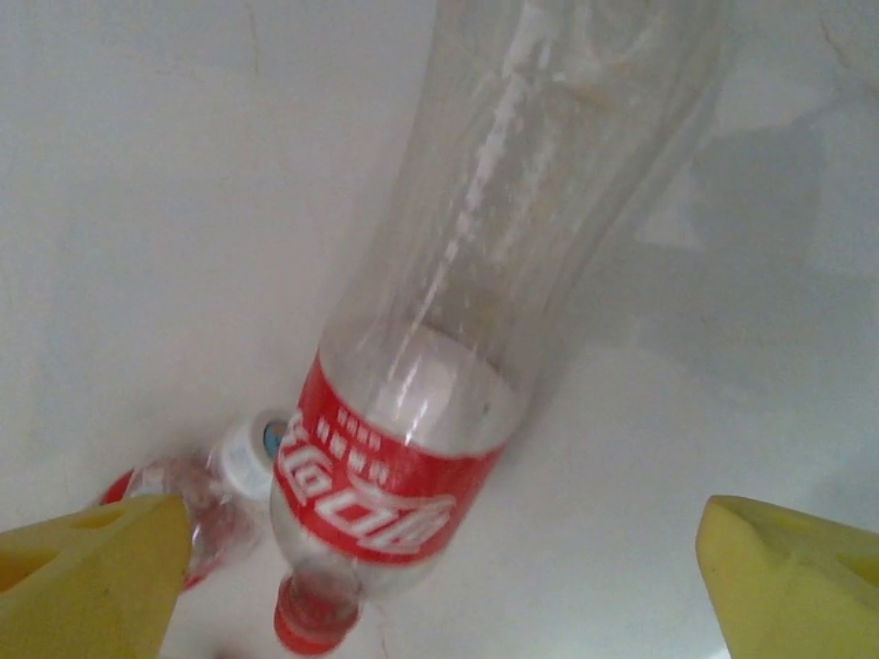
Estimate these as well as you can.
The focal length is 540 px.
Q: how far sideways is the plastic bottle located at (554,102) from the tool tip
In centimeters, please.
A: About 3.1 centimeters to the right, I think.
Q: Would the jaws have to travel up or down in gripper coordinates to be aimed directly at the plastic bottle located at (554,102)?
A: Move the gripper up.
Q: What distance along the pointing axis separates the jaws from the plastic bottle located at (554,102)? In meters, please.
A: Estimated 0.095 meters.
